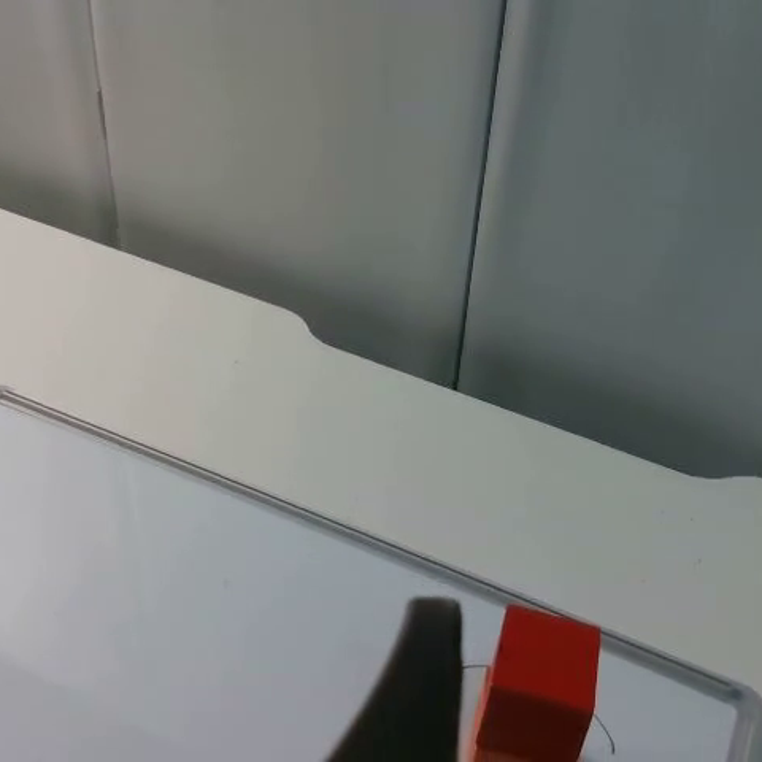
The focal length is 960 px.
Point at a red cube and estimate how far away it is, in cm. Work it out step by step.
Pixel: (538, 699)
Edges: (487, 681), (594, 699)
Size in the image = sqrt((594 - 487)**2 + (699 - 681)**2) = 109 px
Physical size ~ 4.8 cm
Distance from the camera = focal length * physical size / size in the image = 960 * 4.8 / 109 = 42.3 cm
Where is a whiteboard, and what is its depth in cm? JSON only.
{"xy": [123, 607], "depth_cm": 58.4}
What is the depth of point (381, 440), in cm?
74.0
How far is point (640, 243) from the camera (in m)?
0.723
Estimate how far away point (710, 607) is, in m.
0.636
